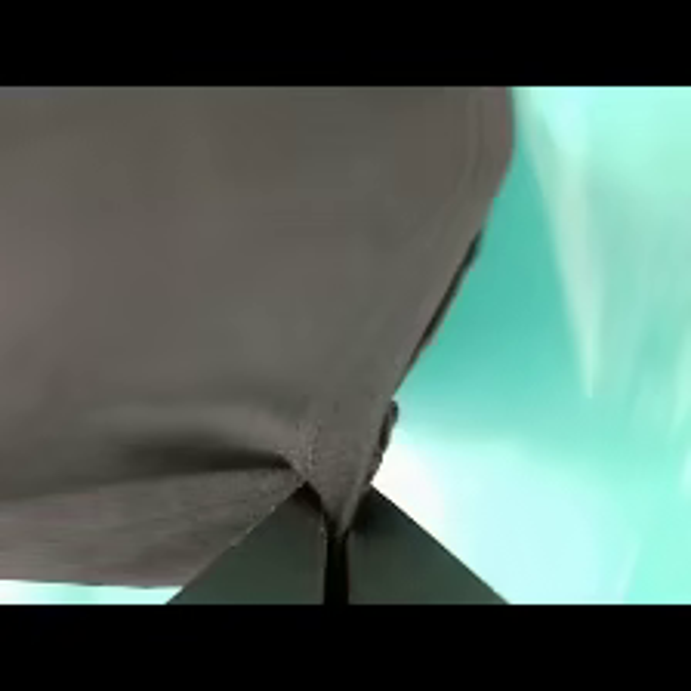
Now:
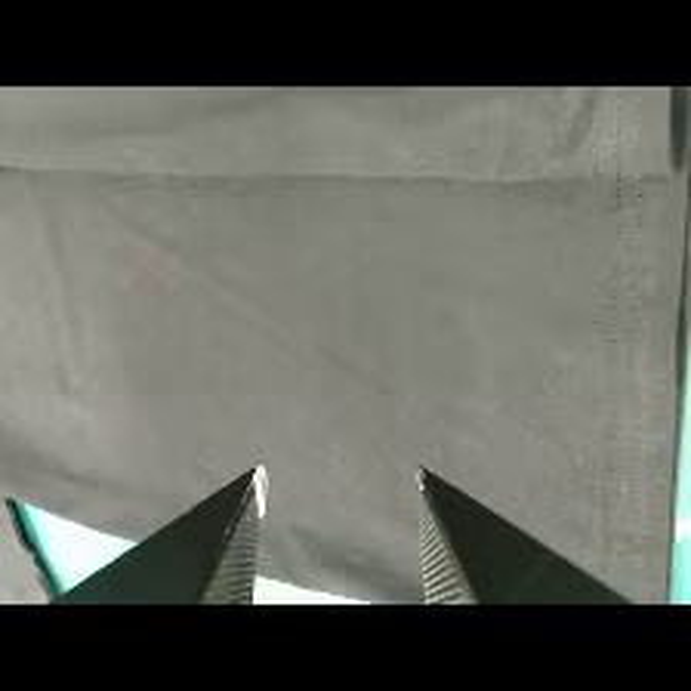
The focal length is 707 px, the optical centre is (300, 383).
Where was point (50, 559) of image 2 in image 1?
out of view
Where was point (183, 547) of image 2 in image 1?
on the gripper
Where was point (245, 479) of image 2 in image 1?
on the gripper
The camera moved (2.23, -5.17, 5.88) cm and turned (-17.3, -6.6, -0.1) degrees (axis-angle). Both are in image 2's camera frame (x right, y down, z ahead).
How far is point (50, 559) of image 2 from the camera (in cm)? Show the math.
Match in image 1: out of view, so can't triangulate
Depth by eye ≈ 49.8 cm
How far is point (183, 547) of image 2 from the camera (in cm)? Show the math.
Match in image 1: it moves with the camera, so can't triangulate
Depth by eye ≈ 12.1 cm
